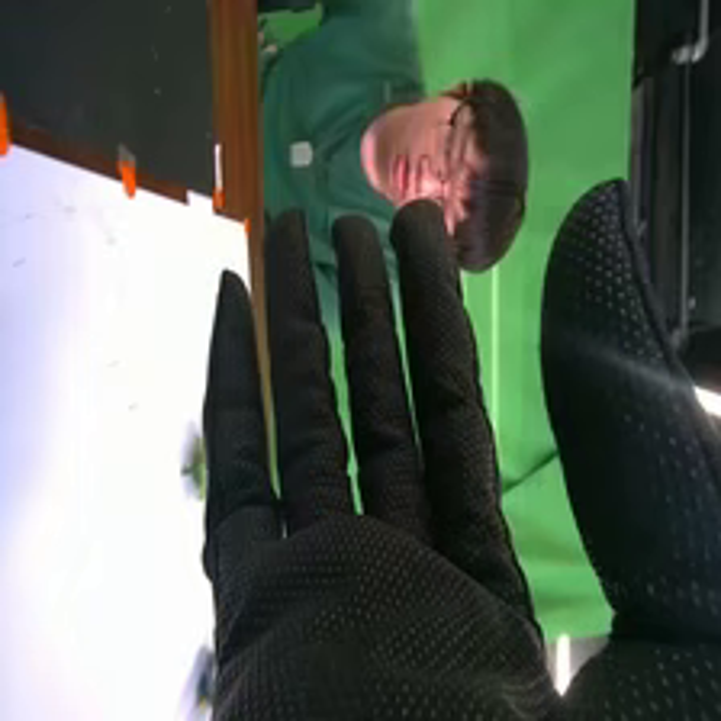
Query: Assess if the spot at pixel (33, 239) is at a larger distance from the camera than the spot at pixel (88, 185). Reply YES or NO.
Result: NO.
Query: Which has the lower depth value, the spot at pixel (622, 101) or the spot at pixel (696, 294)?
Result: The spot at pixel (622, 101).
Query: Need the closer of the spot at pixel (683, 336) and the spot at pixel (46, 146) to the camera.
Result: The spot at pixel (46, 146).
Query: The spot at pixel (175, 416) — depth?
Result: 11.4 in.
